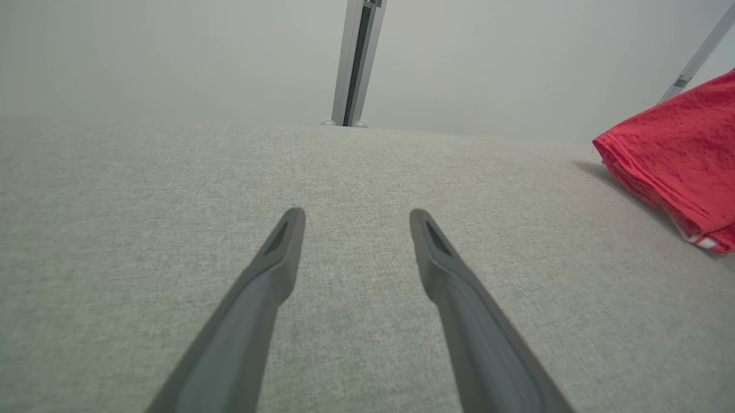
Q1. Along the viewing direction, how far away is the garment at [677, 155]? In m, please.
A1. 0.286

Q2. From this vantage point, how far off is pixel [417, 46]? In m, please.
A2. 0.578

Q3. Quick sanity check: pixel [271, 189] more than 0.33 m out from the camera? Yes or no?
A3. No

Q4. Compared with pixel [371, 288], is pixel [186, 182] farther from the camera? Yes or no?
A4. Yes

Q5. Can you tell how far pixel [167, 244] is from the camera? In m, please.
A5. 0.148

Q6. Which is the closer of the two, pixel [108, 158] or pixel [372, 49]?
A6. pixel [108, 158]

